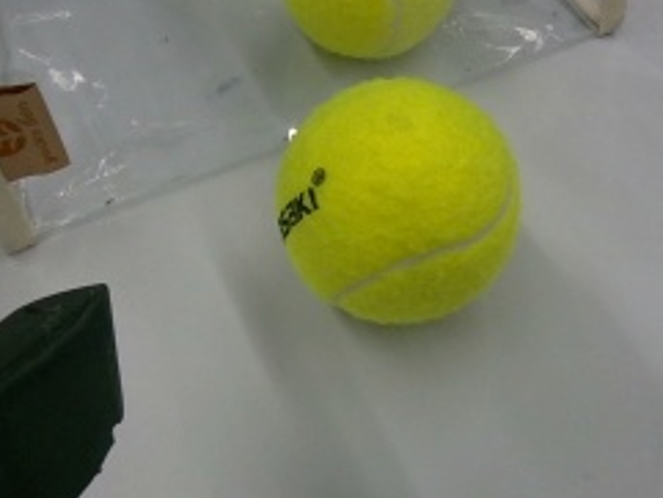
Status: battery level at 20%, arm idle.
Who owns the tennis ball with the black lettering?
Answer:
Can't tell from the photo.
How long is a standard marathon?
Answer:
About 42.2 kilometres.
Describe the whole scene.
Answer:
A bright yellow tennis ball with black lettering and a pale curved seam rests on a white surface. Behind it, another yellow ball is partly in view near a sheet of clear plastic, with a brown printed piece at the left. A dark green object juts in from the lower left.
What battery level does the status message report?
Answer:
The battery level is 20%.
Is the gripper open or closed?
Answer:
Only one dark green piece, possibly a gripper finger, is in view at the lower left, so I can't tell whether the gripper is open or closed.
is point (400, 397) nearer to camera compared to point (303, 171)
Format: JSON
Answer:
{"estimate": false}
